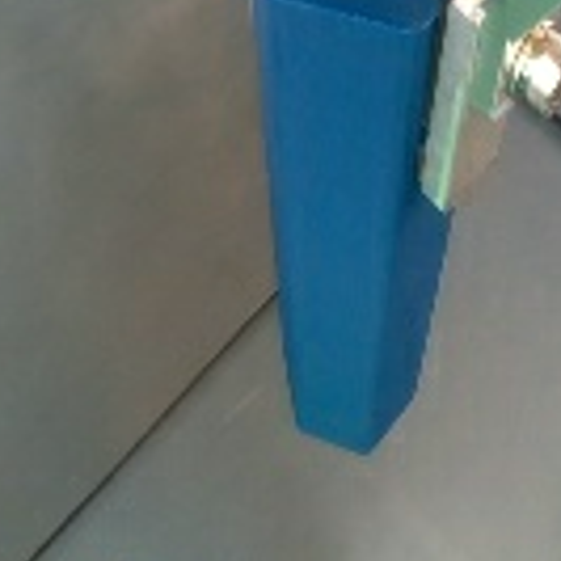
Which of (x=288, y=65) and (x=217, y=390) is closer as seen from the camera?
(x=288, y=65)

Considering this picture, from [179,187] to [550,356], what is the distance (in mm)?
240

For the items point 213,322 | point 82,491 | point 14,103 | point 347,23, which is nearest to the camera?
point 347,23

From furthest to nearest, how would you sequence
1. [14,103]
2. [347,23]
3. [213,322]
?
[213,322], [14,103], [347,23]

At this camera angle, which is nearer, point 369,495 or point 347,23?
point 347,23

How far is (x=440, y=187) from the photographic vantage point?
0.126 meters

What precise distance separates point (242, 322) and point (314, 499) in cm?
9.2

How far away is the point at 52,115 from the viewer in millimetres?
348

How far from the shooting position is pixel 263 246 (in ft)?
1.363

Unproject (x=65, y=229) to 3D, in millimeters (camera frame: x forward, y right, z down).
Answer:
(356, -113, -21)

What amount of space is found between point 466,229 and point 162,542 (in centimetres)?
24.4

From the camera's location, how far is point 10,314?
346 millimetres

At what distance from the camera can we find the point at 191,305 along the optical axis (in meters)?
0.395

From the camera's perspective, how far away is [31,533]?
36.1 cm

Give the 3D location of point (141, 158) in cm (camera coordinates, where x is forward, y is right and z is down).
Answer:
(37.3, -7.7, -5.2)

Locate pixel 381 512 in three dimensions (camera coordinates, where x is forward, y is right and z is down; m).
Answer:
(0.371, 0.057, 0.096)

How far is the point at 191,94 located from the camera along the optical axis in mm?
385

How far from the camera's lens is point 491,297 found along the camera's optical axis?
1.391 feet

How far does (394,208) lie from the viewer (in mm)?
143

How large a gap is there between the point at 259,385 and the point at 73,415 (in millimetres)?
106

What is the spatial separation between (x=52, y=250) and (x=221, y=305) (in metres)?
0.101

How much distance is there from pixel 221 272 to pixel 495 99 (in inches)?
11.77
